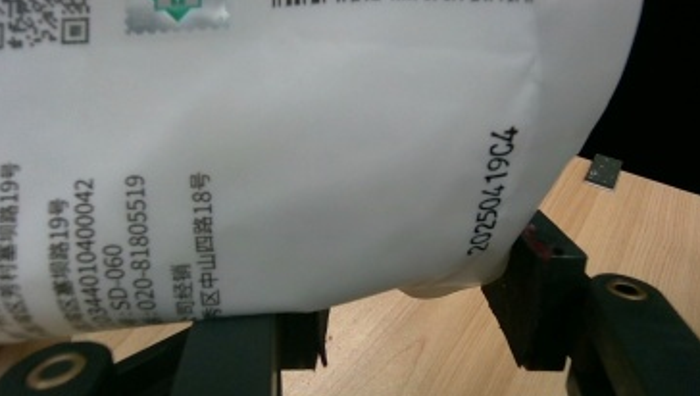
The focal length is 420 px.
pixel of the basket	Not visible.
